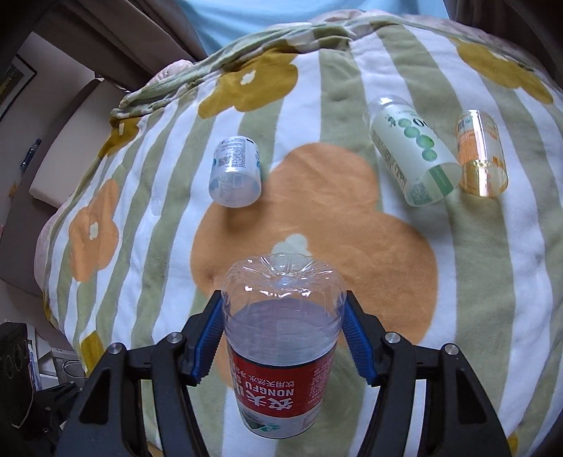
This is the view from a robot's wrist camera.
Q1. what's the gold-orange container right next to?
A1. It's next to the white container with green dots.

Q2. What depth would a depth sensor at the camera report for pixel 324,85? Roughly is fine.
A2. 26 centimeters.

Q3. Between the red-labelled cup located at 279,337 and pixel 299,78, how much farther out is the latter? Roughly is fine.
A3. 20 centimeters.

Q4. Between the red-labelled cup located at 279,337 and the blue-labelled cup located at 234,172, what's the distance? Roughly is fine.
A4. 17 centimeters.

Q5. Please compare the blue-labelled cup located at 234,172 and the green-dotted cup located at 411,154 and say which is nearer to the camera.
A5. The green-dotted cup.

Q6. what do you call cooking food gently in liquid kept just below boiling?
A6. Simmering

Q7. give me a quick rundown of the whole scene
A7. A black gripper with blue pads is over a bed covered in a striped, flower-patterned sheet. It has a clear container with a red label between its fingers, and three other drink containers are further back on the sheet. Dark curtains hang at the back.

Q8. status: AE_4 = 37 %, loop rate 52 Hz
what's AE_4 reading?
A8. AE_4 is reading 37 %.

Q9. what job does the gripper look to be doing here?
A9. Gripping a clear, red-labelled container

